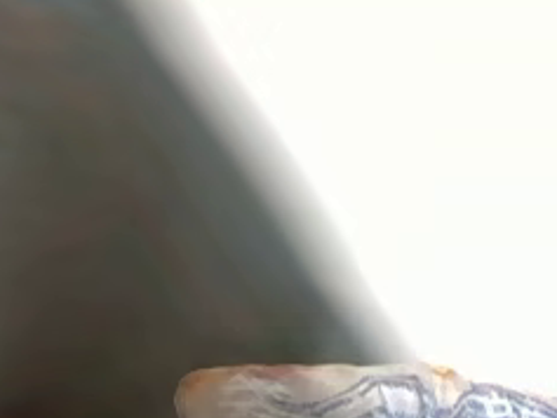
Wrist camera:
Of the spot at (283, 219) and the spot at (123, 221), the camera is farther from the spot at (123, 221).
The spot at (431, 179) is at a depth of 60.8 cm.
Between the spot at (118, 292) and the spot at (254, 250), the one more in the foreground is the spot at (254, 250).
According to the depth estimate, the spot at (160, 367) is 34.3 cm from the camera.
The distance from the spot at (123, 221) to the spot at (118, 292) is 3.7 cm.
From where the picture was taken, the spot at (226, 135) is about 28.4 cm away.
